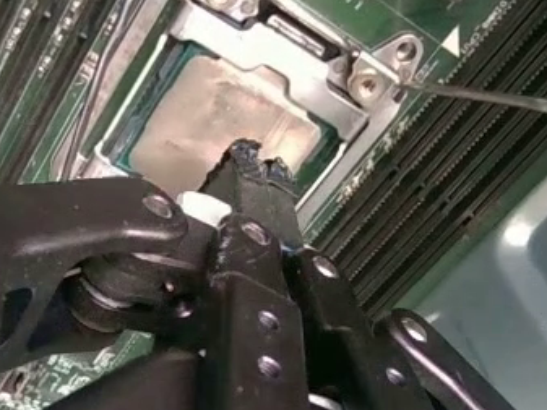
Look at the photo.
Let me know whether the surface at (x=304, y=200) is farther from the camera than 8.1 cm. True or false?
true
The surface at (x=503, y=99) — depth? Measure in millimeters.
184 mm
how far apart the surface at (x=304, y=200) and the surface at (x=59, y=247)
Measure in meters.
0.113 m
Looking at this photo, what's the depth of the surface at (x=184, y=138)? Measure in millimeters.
176 mm
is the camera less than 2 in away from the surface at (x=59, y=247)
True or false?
false
